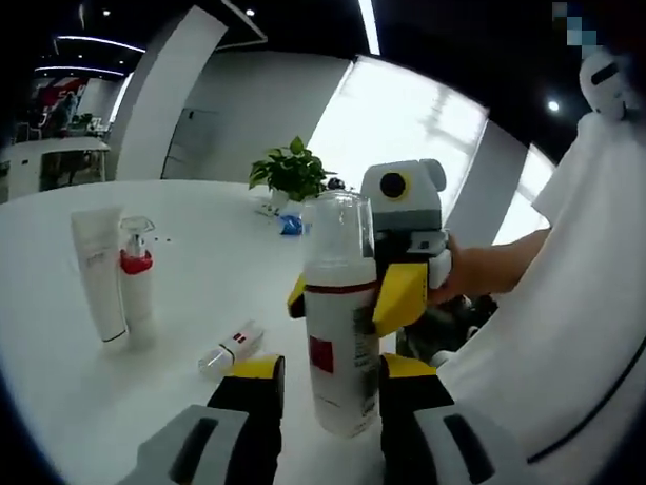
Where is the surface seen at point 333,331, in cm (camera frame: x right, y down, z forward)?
(0.4, 3.8, 9.0)

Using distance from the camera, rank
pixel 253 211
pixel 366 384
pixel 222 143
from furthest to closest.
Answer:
pixel 222 143 → pixel 253 211 → pixel 366 384

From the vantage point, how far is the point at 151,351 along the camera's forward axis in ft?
0.649

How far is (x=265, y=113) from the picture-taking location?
228.8 centimetres

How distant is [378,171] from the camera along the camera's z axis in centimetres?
18.8

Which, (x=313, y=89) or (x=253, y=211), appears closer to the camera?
(x=253, y=211)

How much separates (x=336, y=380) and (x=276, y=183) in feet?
3.151

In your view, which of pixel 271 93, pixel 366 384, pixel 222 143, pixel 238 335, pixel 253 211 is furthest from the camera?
pixel 222 143

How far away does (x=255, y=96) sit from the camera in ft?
7.414

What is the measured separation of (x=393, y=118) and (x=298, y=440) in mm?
2578

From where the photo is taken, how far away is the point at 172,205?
0.638 metres

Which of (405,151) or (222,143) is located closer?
(405,151)

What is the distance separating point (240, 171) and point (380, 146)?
1.648 m

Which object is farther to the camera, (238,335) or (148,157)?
(148,157)

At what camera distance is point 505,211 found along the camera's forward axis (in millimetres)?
1884

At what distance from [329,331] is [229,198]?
3.399 ft

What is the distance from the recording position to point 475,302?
1316 millimetres

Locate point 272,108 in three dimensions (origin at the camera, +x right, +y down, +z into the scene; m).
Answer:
(-0.606, -1.607, 2.263)

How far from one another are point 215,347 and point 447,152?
8.348ft

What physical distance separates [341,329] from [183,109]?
12.391ft

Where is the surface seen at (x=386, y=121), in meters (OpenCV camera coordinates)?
(0.671, -1.313, 2.089)

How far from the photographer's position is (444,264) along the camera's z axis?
5.07 inches

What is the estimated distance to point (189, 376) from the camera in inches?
7.85
